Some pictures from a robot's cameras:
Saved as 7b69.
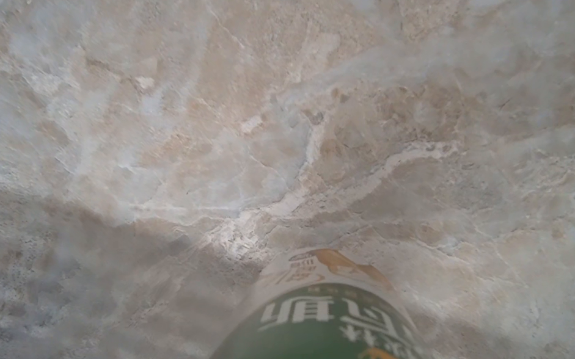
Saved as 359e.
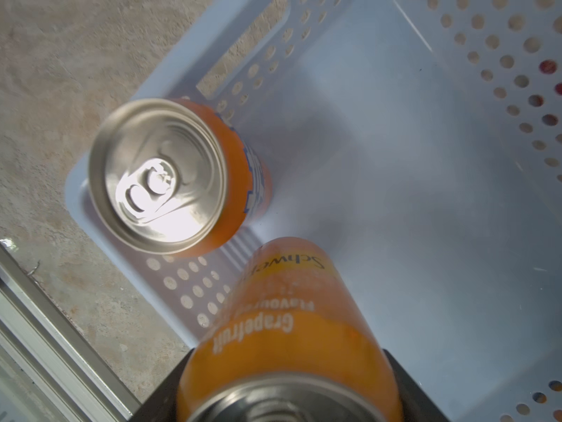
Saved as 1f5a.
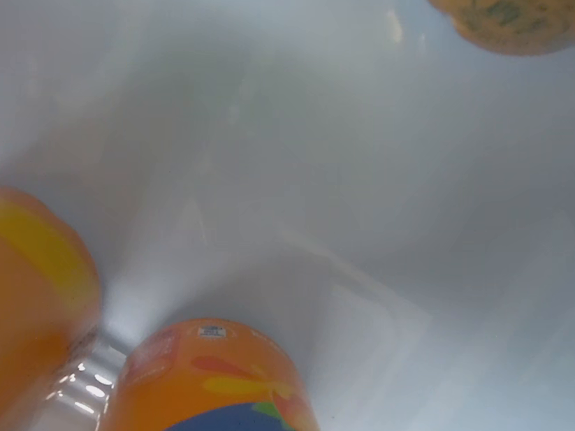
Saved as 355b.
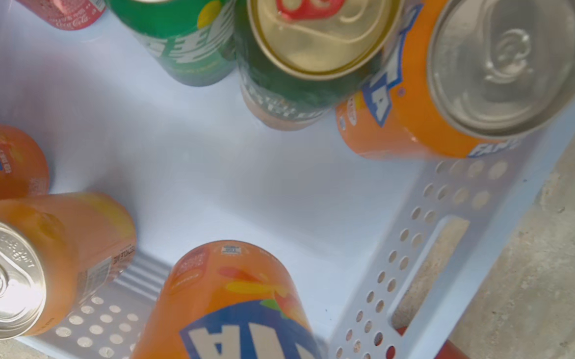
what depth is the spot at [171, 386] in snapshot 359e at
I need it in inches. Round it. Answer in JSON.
{"result_in": 3}
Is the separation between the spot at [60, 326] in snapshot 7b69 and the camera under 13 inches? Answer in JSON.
{"result": true}
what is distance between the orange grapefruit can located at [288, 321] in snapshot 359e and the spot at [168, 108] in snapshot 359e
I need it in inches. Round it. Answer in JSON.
{"result_in": 3}
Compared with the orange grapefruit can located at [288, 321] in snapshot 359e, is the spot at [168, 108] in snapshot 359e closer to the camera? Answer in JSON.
{"result": false}
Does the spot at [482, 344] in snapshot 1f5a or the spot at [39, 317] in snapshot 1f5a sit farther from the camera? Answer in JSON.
{"result": "spot at [482, 344] in snapshot 1f5a"}
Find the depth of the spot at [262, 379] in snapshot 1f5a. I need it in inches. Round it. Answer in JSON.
{"result_in": 4}
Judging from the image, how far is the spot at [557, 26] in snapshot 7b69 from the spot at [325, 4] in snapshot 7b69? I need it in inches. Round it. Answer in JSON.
{"result_in": 4}
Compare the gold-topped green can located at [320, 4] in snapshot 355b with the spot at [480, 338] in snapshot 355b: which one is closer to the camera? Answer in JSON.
{"result": "gold-topped green can located at [320, 4] in snapshot 355b"}
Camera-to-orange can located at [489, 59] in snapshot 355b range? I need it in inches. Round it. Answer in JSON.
{"result_in": 6}
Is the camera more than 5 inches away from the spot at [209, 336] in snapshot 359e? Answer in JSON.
{"result": false}
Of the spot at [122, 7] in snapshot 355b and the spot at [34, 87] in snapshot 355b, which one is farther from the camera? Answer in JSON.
{"result": "spot at [34, 87] in snapshot 355b"}
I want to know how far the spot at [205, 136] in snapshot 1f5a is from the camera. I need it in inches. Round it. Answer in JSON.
{"result_in": 6}
